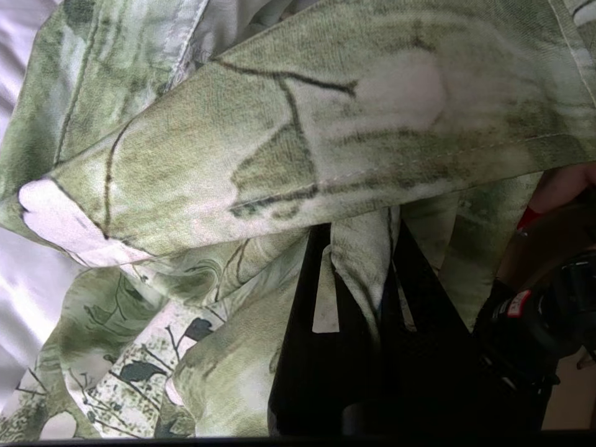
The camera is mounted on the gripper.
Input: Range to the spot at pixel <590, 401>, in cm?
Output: about 143.7 cm
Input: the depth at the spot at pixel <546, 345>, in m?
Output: about 0.445 m
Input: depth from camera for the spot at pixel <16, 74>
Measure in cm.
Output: about 37.5 cm
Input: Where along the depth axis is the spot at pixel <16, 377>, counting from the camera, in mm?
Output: about 292 mm
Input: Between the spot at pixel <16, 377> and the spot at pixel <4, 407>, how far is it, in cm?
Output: about 2.2 cm
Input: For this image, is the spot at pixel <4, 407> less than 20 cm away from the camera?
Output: no
